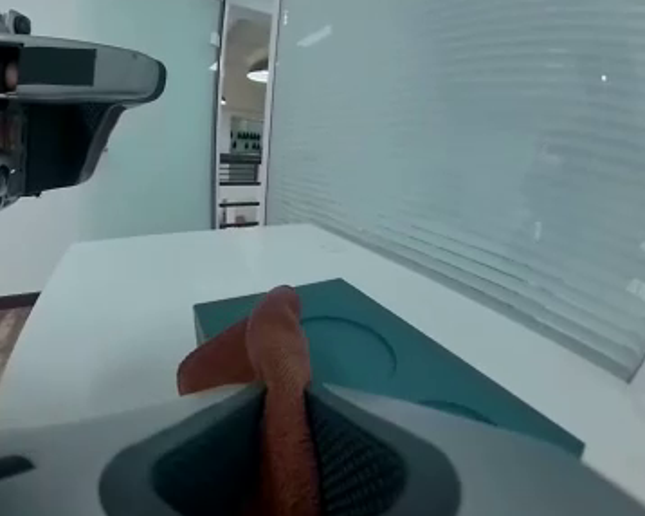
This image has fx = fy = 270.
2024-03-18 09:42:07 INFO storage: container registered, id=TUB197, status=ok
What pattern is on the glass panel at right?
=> Horizontal stripes
What's the distance from my viewpoint to the spot at (503, 240)?
=> about 40.5 centimetres
Find the difference in distance from the camera, the spot at (62, 217) versus the spot at (51, 134).
=> about 116.7 centimetres
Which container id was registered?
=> TUB197
Give me the depth of the box at pixel (411, 370).
=> about 17.1 centimetres
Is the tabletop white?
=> Yes, it is.
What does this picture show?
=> A gripper holds a reddish-brown cloth above a white table with a teal block that has round recesses, next to frosted glass panels.
